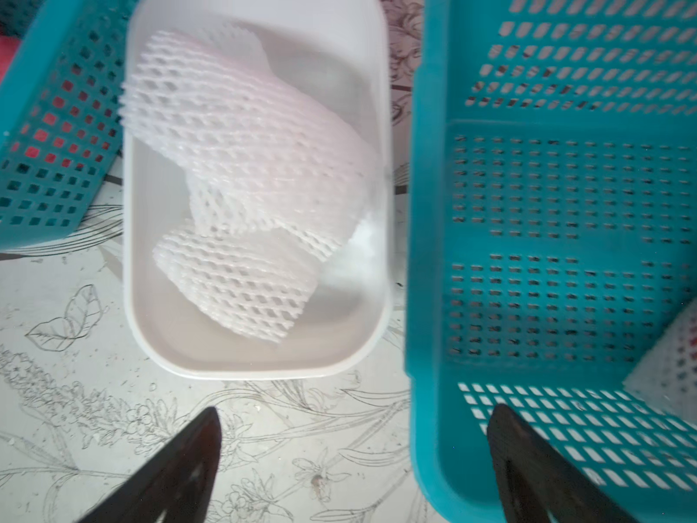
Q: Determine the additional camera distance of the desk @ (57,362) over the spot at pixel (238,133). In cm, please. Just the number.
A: 8.5
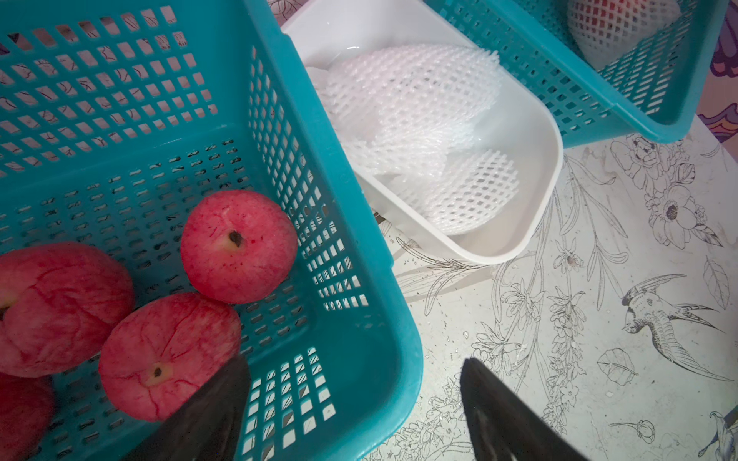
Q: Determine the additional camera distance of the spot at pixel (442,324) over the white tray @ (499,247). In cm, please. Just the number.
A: 3.8
